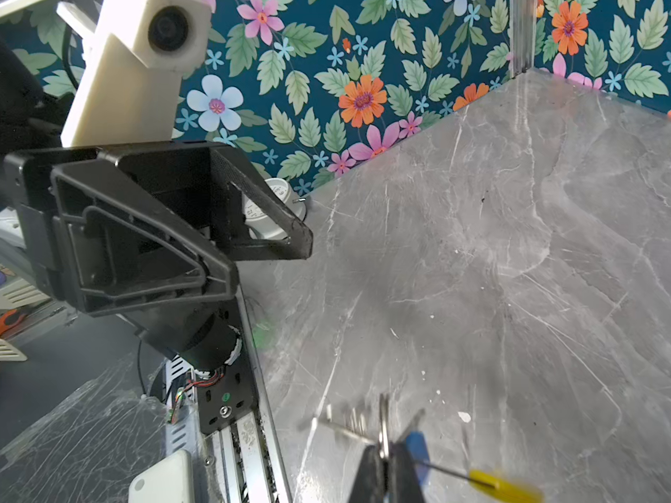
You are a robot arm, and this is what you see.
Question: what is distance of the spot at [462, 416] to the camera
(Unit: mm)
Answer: 345 mm

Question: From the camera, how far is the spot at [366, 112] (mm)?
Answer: 741 mm

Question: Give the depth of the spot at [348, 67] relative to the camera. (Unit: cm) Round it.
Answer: 68 cm

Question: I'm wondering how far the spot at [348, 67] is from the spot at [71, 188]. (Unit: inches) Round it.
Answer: 24 in

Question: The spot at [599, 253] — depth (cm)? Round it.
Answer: 40 cm

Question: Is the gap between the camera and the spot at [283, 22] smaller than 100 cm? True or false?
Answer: true

